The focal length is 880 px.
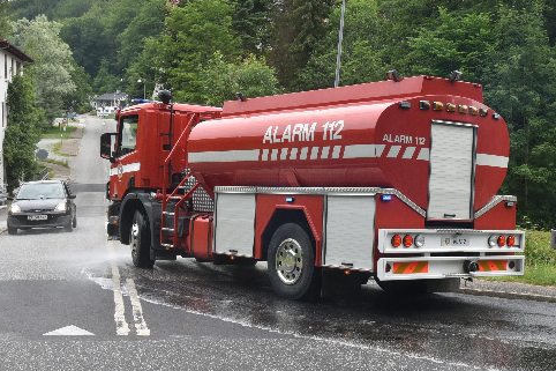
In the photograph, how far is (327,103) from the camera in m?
12.1

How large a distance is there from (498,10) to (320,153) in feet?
112

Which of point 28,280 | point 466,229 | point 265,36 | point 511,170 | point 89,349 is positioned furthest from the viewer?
point 265,36

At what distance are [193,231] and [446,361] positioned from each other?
24.5 feet

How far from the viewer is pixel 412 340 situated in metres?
9.13

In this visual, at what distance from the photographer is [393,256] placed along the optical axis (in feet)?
35.3

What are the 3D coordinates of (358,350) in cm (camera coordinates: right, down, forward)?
(78, 161, 856)

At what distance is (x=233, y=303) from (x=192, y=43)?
2320 inches

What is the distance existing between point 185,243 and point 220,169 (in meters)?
2.01

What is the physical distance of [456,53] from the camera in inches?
1659

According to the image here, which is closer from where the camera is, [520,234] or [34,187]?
[520,234]

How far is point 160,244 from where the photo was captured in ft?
52.3

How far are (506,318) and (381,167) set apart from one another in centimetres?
241

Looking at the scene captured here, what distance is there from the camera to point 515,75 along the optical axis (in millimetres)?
39087

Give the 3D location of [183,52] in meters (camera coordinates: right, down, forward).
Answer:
(-7.55, -10.66, 71.50)

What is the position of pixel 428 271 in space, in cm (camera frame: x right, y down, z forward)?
(189, 107, 1096)

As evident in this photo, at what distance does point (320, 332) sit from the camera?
963cm

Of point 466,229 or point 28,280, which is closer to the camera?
point 466,229

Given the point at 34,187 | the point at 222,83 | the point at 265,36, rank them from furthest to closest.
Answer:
the point at 265,36 > the point at 222,83 > the point at 34,187

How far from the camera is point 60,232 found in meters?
28.5

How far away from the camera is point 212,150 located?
13892mm

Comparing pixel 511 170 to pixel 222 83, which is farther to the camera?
pixel 222 83

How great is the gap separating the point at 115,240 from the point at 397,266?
15135mm
